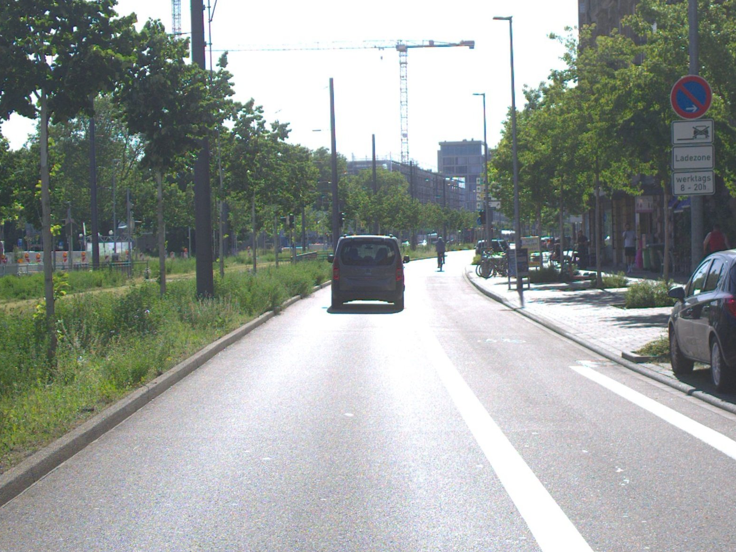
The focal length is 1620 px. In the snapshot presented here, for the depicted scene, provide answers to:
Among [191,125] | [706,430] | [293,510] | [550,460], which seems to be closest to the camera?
[293,510]

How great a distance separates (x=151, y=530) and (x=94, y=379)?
7.90m

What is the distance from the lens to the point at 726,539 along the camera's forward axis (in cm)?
849

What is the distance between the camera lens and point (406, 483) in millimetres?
10424

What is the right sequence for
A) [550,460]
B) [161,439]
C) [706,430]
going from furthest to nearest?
[706,430], [161,439], [550,460]

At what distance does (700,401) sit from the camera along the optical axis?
16120 millimetres

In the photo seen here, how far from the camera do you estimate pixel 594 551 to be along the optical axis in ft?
26.7

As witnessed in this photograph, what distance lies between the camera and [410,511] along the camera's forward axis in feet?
30.7

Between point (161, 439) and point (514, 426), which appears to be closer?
point (161, 439)

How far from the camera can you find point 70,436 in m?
12.1

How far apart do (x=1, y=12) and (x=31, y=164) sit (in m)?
40.6

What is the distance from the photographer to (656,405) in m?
15.6

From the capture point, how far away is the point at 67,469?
1095cm

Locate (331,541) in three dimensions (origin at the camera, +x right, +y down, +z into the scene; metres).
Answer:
(-0.19, 1.37, 8.39)

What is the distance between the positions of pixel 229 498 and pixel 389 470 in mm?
1727

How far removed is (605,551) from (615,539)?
36cm

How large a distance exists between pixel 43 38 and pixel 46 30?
6.4 inches

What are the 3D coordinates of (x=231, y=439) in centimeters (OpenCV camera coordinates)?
(-107, 127, 1263)

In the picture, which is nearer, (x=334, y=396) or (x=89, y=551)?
(x=89, y=551)

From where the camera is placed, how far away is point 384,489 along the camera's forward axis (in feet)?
33.1

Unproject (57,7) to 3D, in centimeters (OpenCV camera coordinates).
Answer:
(-325, -278, 1694)

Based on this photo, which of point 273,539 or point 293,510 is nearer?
point 273,539

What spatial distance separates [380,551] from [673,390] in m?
9.92
